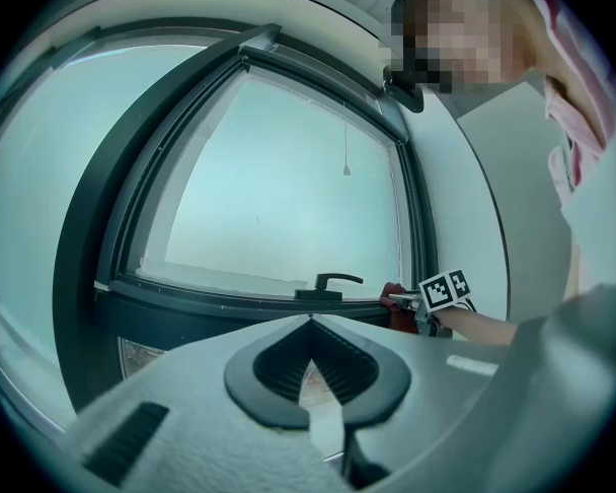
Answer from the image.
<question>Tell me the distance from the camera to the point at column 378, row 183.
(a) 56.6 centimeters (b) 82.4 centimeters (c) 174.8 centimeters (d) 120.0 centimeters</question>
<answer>a</answer>
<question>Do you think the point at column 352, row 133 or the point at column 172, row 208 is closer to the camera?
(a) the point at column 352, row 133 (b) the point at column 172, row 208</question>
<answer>b</answer>
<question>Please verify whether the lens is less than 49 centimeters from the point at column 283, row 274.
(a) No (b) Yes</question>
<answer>b</answer>
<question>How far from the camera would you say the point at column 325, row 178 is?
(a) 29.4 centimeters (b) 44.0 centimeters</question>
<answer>b</answer>
